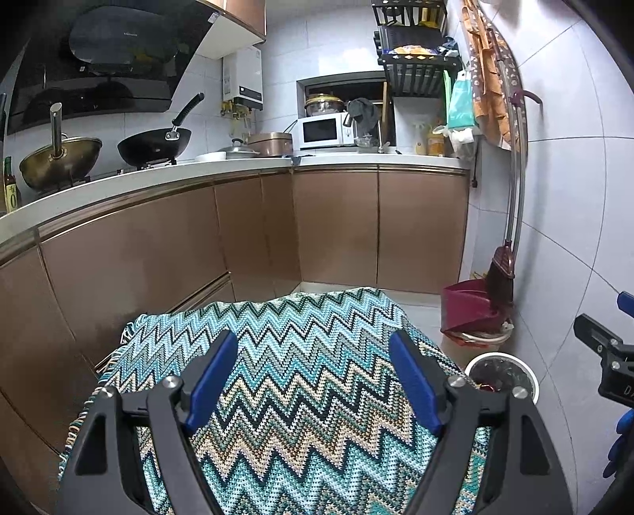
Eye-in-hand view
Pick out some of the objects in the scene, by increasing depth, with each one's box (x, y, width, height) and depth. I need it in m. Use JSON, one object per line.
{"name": "brown broom", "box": [485, 239, 30, 71], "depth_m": 0.603}
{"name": "black frying pan", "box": [118, 92, 86, 77], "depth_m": 0.636}
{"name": "teal plastic bag", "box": [447, 71, 29, 58], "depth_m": 0.664}
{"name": "dark red dustpan", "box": [441, 279, 68, 54], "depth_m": 0.719}
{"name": "white water heater", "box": [223, 46, 40, 65], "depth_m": 1.230}
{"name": "white microwave", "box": [297, 112, 60, 38], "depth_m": 1.513}

